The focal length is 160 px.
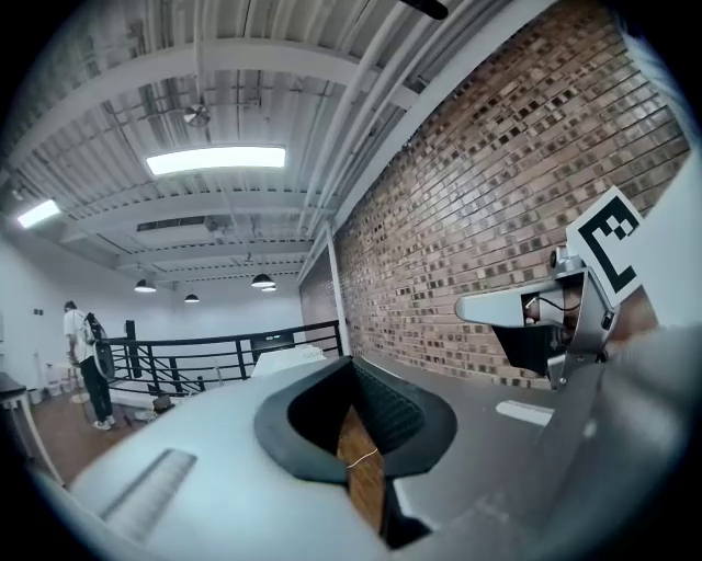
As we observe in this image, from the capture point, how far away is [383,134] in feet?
5.036

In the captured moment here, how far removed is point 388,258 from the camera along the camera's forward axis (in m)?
1.505

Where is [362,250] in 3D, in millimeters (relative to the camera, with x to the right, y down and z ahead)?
(124, -315, 1940)

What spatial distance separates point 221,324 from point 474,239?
732.5cm

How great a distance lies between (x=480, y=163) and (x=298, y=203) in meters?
2.276

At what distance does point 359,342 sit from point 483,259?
1.851 metres

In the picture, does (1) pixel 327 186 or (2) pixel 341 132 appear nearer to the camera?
(2) pixel 341 132

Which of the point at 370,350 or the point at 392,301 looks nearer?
the point at 392,301

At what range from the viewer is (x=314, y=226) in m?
2.745

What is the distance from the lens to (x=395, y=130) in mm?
1189

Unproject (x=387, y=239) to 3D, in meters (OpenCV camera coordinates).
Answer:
(0.330, -0.348, 1.494)

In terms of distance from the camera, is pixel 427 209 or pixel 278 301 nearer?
pixel 427 209

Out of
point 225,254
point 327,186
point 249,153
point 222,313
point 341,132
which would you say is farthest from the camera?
point 222,313

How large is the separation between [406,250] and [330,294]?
2.156m

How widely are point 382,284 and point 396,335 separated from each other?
1.685 feet

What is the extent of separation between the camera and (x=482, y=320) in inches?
5.04

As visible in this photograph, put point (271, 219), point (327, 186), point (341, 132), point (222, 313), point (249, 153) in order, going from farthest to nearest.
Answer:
point (222, 313), point (271, 219), point (327, 186), point (341, 132), point (249, 153)

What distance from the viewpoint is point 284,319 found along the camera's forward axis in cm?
624.1

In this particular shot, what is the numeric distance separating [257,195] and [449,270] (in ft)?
8.308

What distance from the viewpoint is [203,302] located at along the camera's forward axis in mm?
4958

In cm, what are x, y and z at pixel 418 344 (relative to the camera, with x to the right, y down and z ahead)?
(53.0, 54.3, 122.2)

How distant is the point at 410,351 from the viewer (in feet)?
4.254

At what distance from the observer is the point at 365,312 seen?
197.3 centimetres
